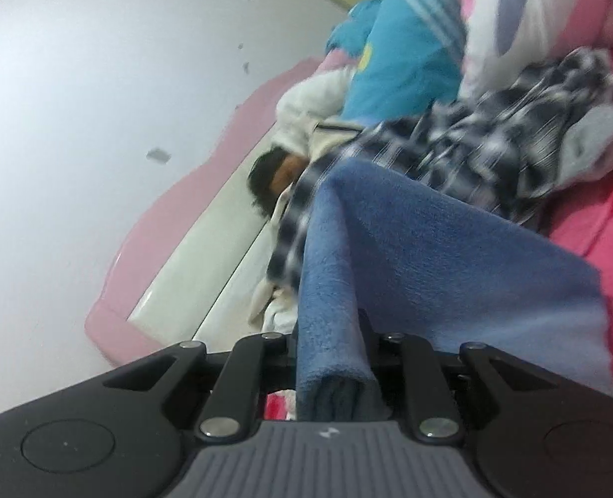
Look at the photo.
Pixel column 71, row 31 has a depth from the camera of 50.6in.
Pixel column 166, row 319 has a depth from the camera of 39.6in.
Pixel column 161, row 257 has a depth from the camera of 42.3in.
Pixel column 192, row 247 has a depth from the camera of 42.9in.
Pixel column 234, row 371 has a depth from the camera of 3.0in.
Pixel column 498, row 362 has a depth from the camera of 3.0in.
